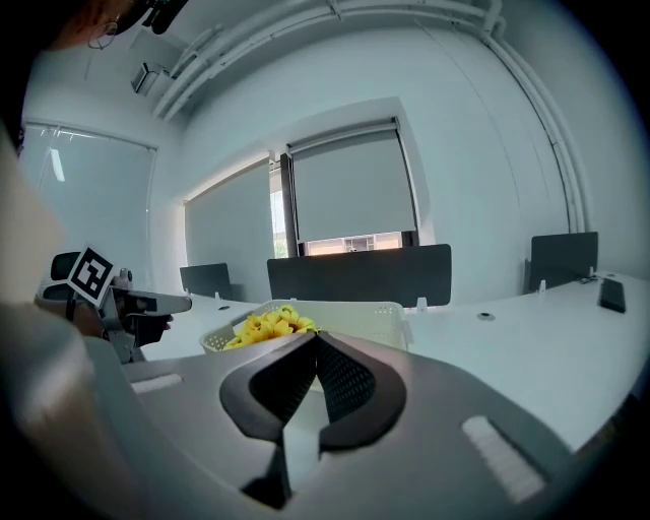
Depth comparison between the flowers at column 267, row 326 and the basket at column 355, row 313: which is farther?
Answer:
the basket
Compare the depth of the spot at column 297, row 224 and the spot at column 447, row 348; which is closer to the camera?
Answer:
the spot at column 447, row 348
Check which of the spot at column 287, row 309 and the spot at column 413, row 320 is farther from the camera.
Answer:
the spot at column 413, row 320
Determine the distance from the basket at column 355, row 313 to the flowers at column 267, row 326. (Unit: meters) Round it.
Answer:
0.21 m
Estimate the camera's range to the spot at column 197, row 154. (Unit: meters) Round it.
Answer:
1.03 m
